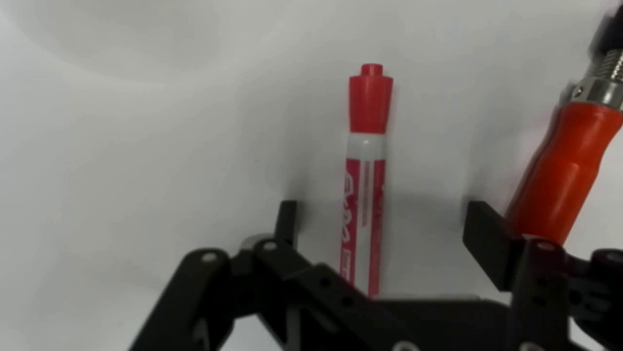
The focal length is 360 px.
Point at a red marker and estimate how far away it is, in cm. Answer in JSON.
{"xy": [371, 84], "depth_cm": 14.7}
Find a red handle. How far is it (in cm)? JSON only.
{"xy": [543, 211], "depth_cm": 15.9}
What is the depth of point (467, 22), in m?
0.158
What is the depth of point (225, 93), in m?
0.156
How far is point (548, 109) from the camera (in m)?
0.167
